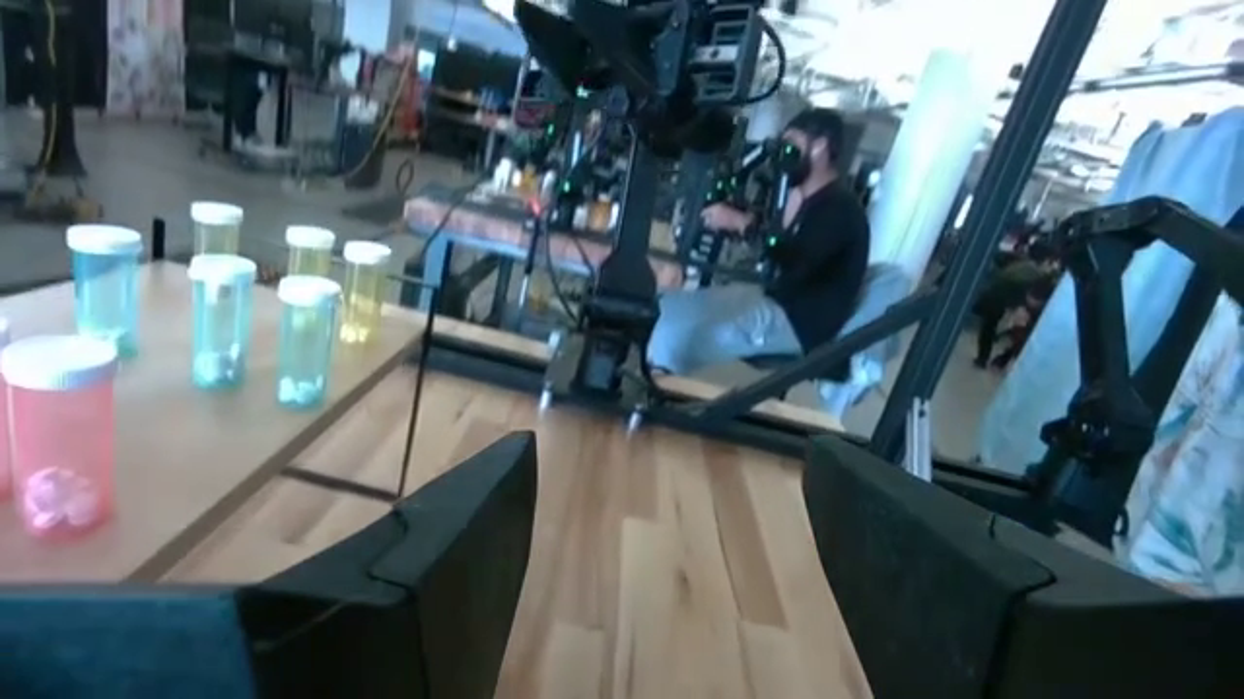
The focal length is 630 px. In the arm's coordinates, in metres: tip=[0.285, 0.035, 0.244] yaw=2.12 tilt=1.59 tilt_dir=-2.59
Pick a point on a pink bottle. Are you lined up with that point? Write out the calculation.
Pink bottle: at (59, 367)
Going straight down, the gripper lands: below the image
Gap right in the image ≈ -0.170 m
Gap up in the image ≈ 0.073 m
Image right, in the arm's axes = (cos(yaw), sin(yaw)) = (cos(2.12), sin(2.12)) = (-0.522, 0.853)
Image up, in the arm's axes = (-sin(yaw), cos(yaw)) = (-0.853, -0.522)
Move = gap right × image right + gap up × image up = -0.170 × (-0.522, 0.853) + 0.073 × (-0.853, -0.522) = (0.026, -0.183) m
New position = tip + move = (0.285, 0.035) + (0.026, -0.183) = (0.311, -0.148) m
Distance to move = √(0.026² + (-0.183)²) = 0.185 m
Lined up (within 0.02 m)? 0.185 ≥ 0.02, so no
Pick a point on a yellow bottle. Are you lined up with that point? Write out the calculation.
Yellow bottle: at (308, 239)
Going straight down, the gripper lands: below the image
Gap right in the image ≈ -0.195 m
Gap up in the image ≈ 0.280 m
Image right, in the arm's axes = (cos(yaw), sin(yaw)) = (cos(2.12), sin(2.12)) = (-0.522, 0.853)
Image up, in the arm's axes = (-sin(yaw), cos(yaw)) = (-0.853, -0.522)
Move = gap right × image right + gap up × image up = -0.195 × (-0.522, 0.853) + 0.280 × (-0.853, -0.522) = (-0.137, -0.312) m
New position = tip + move = (0.285, 0.035) + (-0.137, -0.312) = (0.148, -0.277) m
Distance to move = √((-0.137)² + (-0.312)²) = 0.341 m
Lined up (within 0.02 m)? 0.341 ≥ 0.02, so no
